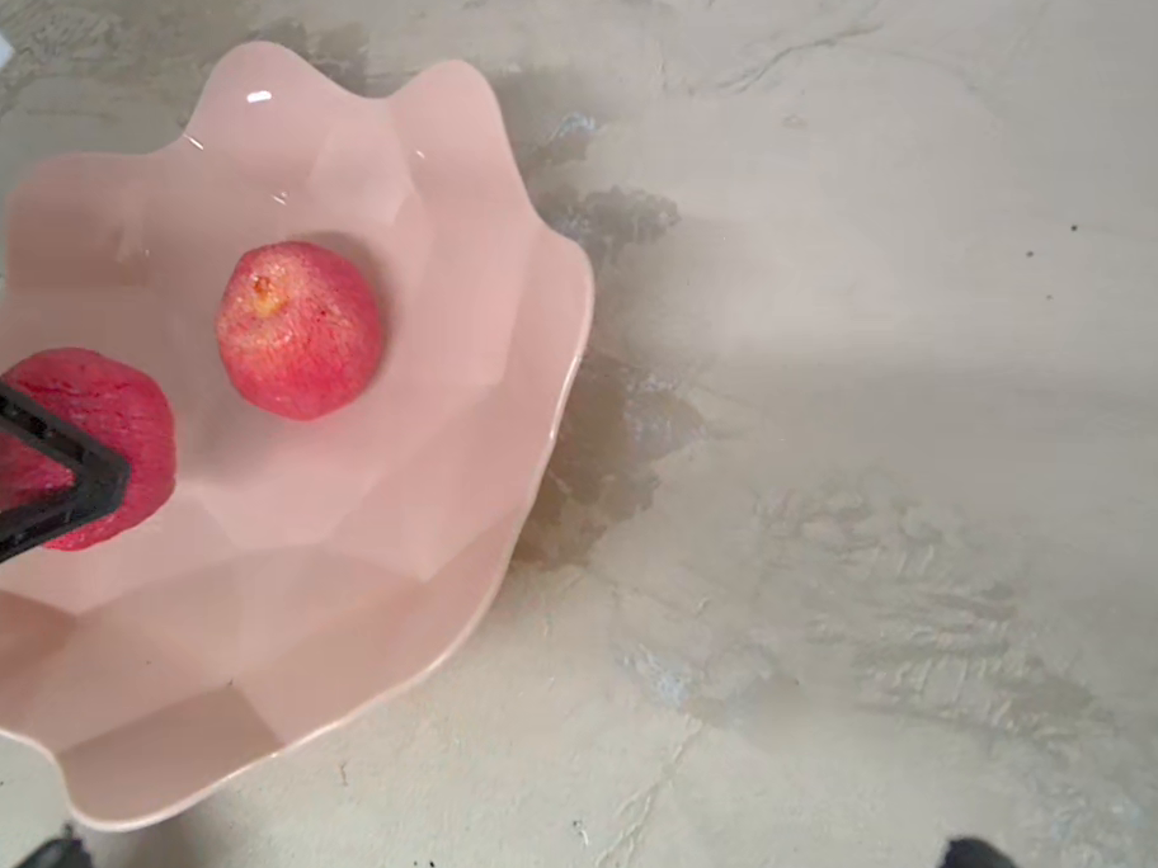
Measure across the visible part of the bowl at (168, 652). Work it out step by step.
Actual span: about 23.8 cm
Edges: (112, 828), (357, 95)
Span in the image = sqrt((357 - 112)^2 + (828 - 95)^2) = 773 px
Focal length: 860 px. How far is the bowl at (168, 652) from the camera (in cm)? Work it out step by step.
Depth = focal length * actual span / span in the image = 860 * 23.8 / 773 = 26.5 cm
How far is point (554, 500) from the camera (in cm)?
29.0
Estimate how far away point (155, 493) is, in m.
0.276
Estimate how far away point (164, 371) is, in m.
0.342
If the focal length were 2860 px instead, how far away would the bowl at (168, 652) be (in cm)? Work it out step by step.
Depth = focal length * actual span / span in the image = 2860 * 23.8 / 773 = 88.1 cm
